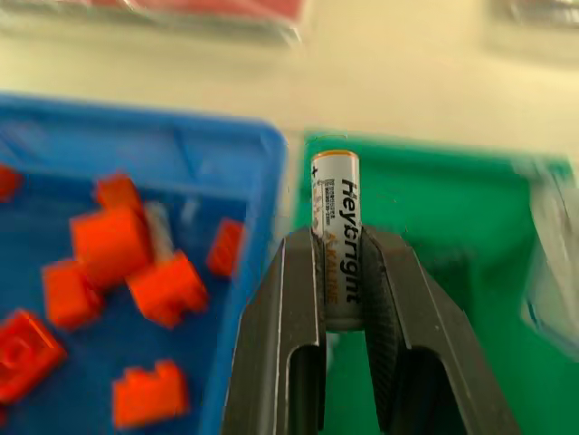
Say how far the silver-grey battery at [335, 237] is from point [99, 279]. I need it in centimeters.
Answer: 14.9 cm
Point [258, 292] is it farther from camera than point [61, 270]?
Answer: no
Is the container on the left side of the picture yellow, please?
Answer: No, it isn't.
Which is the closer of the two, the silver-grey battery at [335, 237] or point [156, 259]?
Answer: the silver-grey battery at [335, 237]
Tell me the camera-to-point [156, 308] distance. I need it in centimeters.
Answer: 17.2 cm
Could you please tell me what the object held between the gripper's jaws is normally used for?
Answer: It is normally used to supply electrical power to small devices.
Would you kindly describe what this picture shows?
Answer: A dark gripper holds a Heybright battery above a green tray, next to a blue tray containing orange-red toy bricks, on a pale surface.
